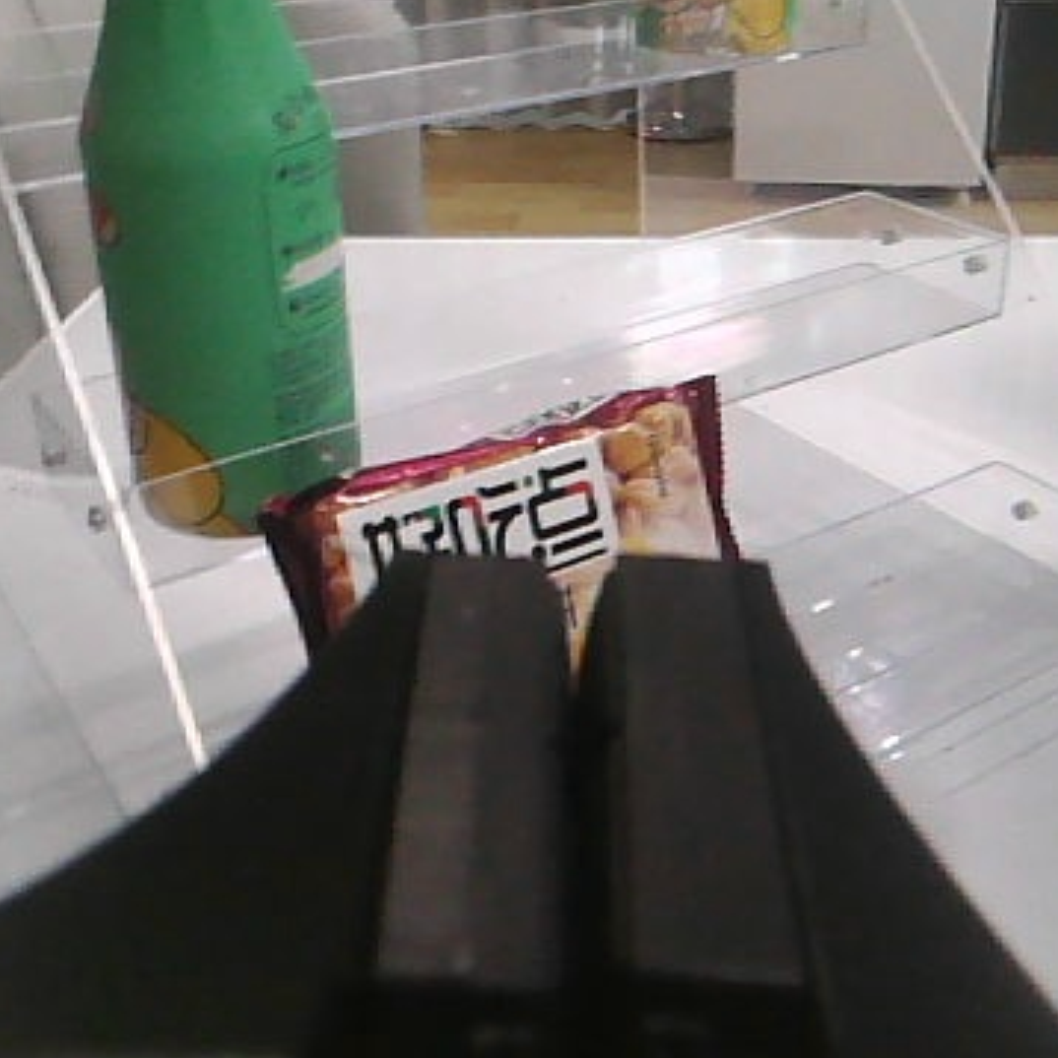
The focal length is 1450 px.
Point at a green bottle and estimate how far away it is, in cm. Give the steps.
Position in the image: (208, 146)
Edge pixels: (85, 159), (328, 122)
Span in the image = sqrt((328 - 85)**2 + (159 - 122)**2) = 246 px
Actual span ~ 6.2 cm
Depth = focal length * actual span / span in the image = 1450 * 6.2 / 246 = 36.5 cm
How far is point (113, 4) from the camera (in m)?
0.36
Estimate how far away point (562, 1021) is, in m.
0.07
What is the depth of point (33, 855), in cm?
43.5
